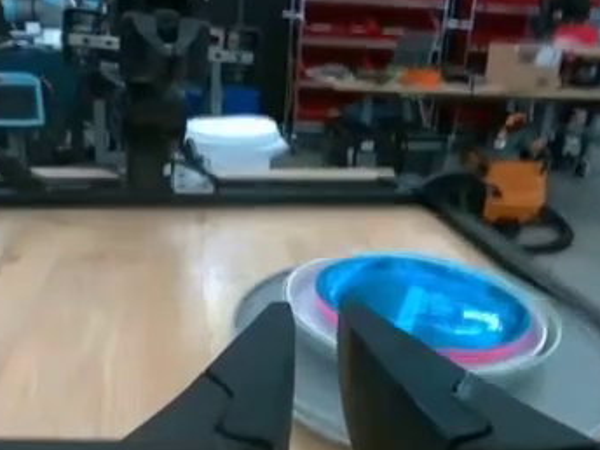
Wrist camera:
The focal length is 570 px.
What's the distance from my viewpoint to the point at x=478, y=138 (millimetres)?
About 3700 millimetres from the camera.

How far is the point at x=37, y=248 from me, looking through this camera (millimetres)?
About 553 millimetres.

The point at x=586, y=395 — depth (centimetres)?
38 centimetres from the camera.

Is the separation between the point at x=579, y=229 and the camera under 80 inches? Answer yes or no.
no

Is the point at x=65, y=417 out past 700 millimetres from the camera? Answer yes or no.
no

